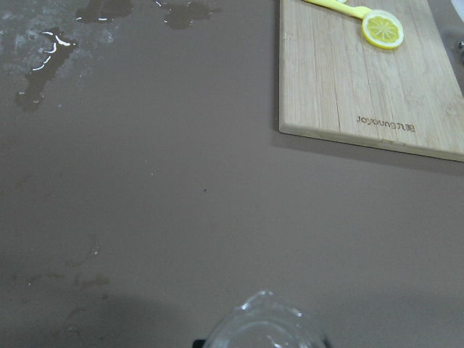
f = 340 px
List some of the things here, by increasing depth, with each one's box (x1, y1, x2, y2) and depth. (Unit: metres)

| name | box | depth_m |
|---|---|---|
| wooden cutting board | [279, 0, 464, 161] | 0.399 |
| yellow lemon slice | [362, 10, 404, 49] | 0.455 |

